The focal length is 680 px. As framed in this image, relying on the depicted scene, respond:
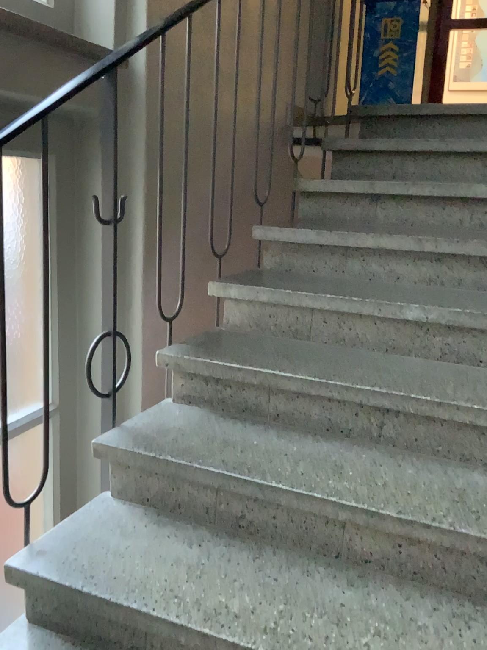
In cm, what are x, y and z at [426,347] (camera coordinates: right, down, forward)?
(52, 6, 193)

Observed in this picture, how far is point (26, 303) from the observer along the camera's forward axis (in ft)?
4.85

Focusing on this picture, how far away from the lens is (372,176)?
8.93 feet

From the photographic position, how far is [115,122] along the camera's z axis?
2.24 metres

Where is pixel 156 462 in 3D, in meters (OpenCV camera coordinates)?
(-0.21, 0.34, 1.65)

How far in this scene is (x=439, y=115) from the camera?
2.84 metres

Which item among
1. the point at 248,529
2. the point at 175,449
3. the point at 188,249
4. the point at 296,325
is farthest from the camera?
the point at 188,249

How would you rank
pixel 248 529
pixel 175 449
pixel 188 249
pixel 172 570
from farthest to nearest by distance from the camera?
pixel 188 249, pixel 175 449, pixel 248 529, pixel 172 570

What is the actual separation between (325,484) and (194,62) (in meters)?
1.36

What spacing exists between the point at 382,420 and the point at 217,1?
1.38 m

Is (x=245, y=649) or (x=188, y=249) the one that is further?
(x=188, y=249)

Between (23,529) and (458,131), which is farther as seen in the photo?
(458,131)

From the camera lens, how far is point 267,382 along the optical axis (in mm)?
1810

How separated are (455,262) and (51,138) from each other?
53.9 inches

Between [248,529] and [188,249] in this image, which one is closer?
[248,529]

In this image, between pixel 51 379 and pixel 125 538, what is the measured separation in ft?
1.36

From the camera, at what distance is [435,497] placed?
146 centimetres

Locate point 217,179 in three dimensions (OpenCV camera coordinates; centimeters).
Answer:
(-9, -49, 228)

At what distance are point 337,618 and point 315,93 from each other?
235cm

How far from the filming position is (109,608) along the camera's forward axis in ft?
4.44

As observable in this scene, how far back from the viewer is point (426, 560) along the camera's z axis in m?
1.40

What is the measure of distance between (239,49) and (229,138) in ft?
0.93

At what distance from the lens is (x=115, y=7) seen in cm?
217
